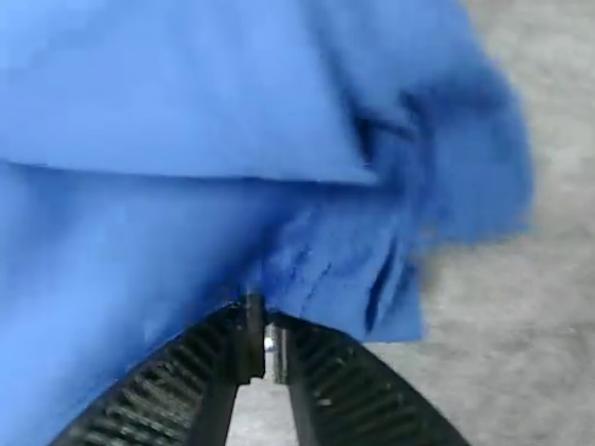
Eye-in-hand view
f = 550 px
How far off is the point at x=248, y=395 from whoever took this picture (inches)?
=> Looks like 6.0 inches.
Please verify whether the lens is less than 5 inches from the point at x=587, y=423. Yes or no?
=> no
camera distance: the point at x=229, y=445 less than the point at x=375, y=389? Yes or no?
=> no
Tell me how far into the scene the point at x=556, y=232 sits, measured from the camera. Use inches.
=> I'd estimate 5.7 inches.
depth of the point at x=539, y=178
Use inches.
=> It's roughly 5.5 inches from the lens.
Need depth of the point at x=571, y=416 from the camera. Use inches.
=> Somewhere near 6.2 inches.
